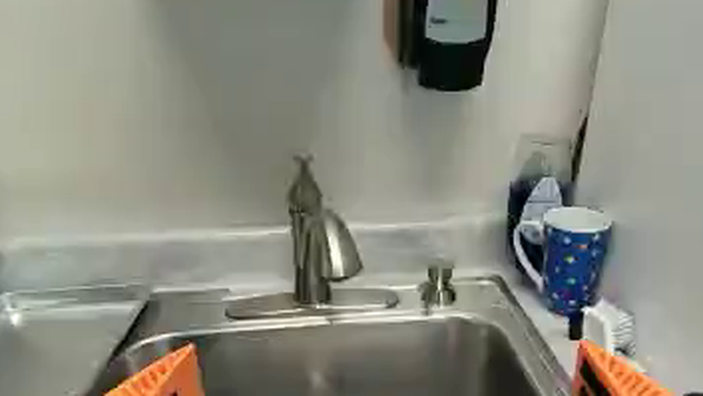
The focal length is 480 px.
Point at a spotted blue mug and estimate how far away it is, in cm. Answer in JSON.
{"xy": [574, 233], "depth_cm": 63.3}
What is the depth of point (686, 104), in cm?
50.7
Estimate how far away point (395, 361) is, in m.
0.718
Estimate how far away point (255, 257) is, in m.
0.775
